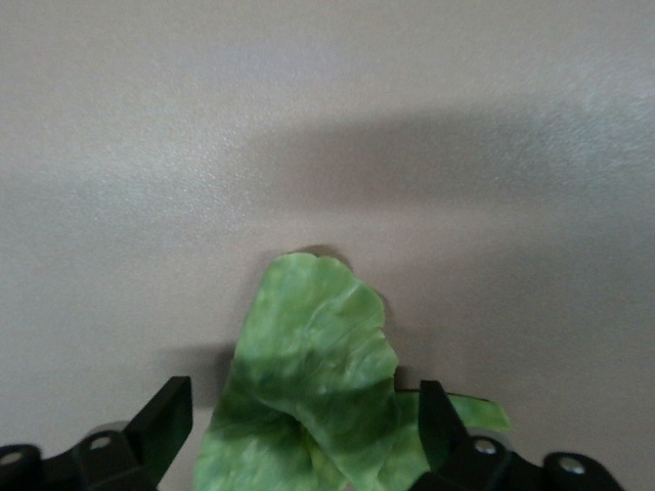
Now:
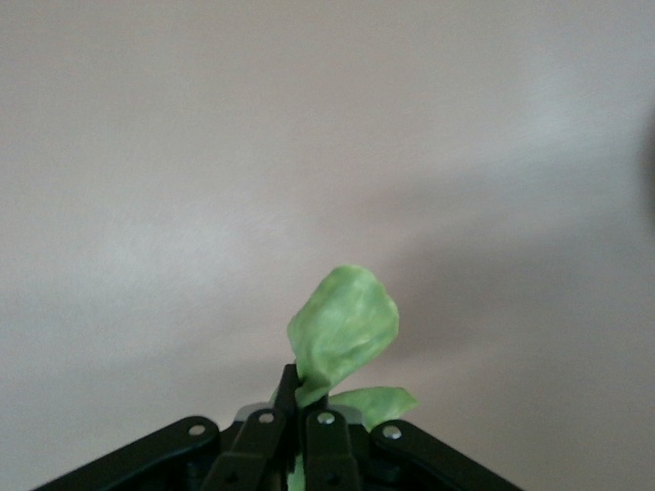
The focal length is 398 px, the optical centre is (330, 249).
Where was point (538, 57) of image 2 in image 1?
out of view
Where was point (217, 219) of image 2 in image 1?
[353, 64]
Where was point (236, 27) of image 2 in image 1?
out of view
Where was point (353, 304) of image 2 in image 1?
moved
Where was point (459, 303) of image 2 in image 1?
out of view
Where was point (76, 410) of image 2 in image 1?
[45, 392]
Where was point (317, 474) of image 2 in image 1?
on the gripper
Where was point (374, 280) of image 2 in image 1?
moved
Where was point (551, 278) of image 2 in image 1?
out of view
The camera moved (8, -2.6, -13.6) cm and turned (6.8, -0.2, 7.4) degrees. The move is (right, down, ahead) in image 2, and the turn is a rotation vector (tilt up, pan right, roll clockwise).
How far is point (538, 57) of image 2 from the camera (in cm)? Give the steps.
In image 1: out of view, so can't triangulate
Depth by eye ≈ 26.3 cm
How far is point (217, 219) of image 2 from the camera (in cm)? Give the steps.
In image 1: (353, 64)
Lens distortion: small
Corrected for the turn = (353, 64) rotated by (-6.8, 0.2, -7.4) degrees = (333, 117)
Parallax in x = 333 - 217 = 116 px
Pixels from centre = 333 - 330 = 3 px
Depth = (focal length · move right - pixels from centre · move ahead) / parallax = (398 · 8 - 3 · (-13.6)) / 116 = (3184 - (-40.8)) / 116 = 3224.8 / 116 = 27.8 cm
